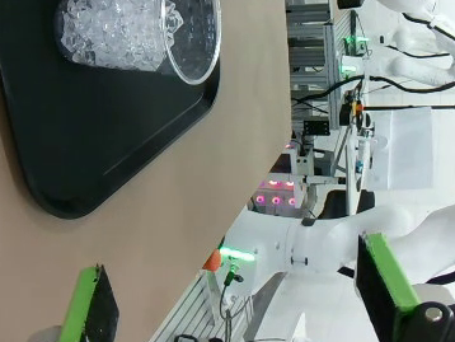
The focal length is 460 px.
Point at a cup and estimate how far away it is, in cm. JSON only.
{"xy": [151, 20], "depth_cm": 29.1}
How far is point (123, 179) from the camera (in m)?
0.404
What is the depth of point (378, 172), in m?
2.318
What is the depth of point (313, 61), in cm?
257.5
